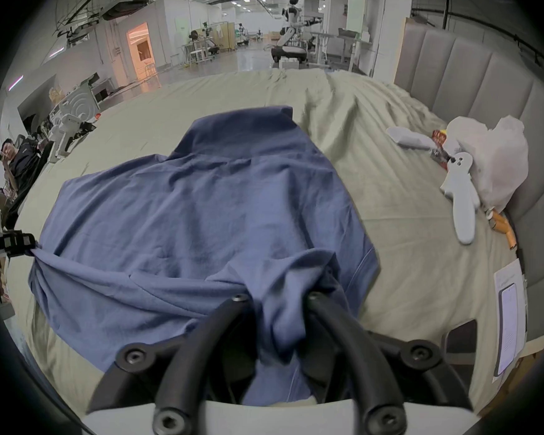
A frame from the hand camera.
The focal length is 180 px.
> Camera distance of pixel (x=261, y=161)? (in millimeters) Answer in JSON.
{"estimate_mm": 230}
> Depth reading at pixel (x=244, y=197)? (in millimeters) Answer in JSON.
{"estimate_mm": 210}
> Pixel (x=147, y=324) vs pixel (x=124, y=175), which is nearer the lens? Answer in JSON.
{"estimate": "pixel (x=147, y=324)"}
> If I'm looking through this camera, how far away is pixel (x=275, y=75)? (in millimeters) Answer in JSON.
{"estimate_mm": 507}
> What depth would a depth sensor at the camera report for pixel (x=256, y=130)? (in millimeters) Answer in JSON.
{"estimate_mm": 241}
